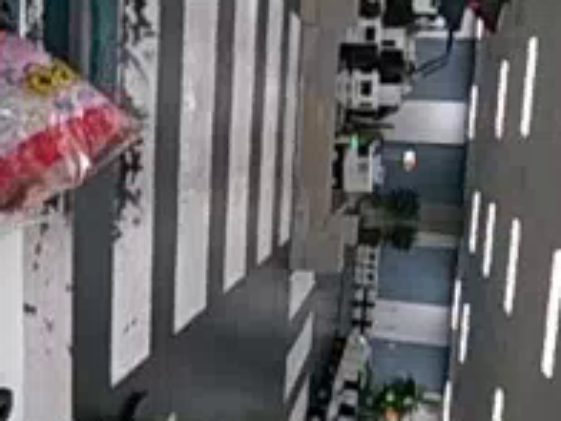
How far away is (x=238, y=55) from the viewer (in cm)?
414.0

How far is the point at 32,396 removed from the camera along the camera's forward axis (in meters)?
2.007

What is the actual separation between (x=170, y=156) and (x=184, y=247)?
55.7cm

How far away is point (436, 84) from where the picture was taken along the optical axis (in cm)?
1501.7

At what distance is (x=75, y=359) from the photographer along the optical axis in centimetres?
227.8

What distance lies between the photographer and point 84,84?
371 millimetres

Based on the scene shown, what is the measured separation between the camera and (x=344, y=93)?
361.03 inches

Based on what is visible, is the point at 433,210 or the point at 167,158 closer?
the point at 167,158

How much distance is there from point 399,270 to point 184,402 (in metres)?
12.097

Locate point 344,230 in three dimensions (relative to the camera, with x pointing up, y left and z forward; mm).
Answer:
(-271, -853, 8496)

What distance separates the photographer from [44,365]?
2.070 m

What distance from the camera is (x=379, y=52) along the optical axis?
30.205 ft

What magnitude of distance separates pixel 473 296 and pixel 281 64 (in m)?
7.627

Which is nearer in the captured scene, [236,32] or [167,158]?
[167,158]

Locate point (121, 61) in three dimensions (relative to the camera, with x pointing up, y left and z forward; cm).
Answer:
(59.7, 64.0, 245.2)

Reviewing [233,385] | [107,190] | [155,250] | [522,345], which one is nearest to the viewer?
[107,190]

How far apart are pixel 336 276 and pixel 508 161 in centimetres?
404.9

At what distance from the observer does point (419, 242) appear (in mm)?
15077

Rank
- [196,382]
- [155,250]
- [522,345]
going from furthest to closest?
[522,345], [196,382], [155,250]

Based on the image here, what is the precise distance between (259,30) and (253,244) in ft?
5.461

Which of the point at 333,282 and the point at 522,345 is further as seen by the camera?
the point at 333,282

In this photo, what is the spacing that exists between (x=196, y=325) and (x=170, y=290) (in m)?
0.519

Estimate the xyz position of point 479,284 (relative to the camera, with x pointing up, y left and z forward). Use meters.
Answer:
(-1.333, -3.533, 11.314)
